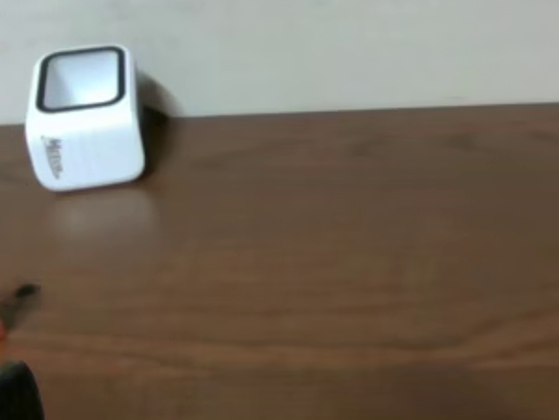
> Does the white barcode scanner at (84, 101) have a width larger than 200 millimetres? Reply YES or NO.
NO
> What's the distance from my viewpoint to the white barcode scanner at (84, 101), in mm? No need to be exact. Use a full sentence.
Looking through the camera, the white barcode scanner at (84, 101) is about 499 millimetres away.
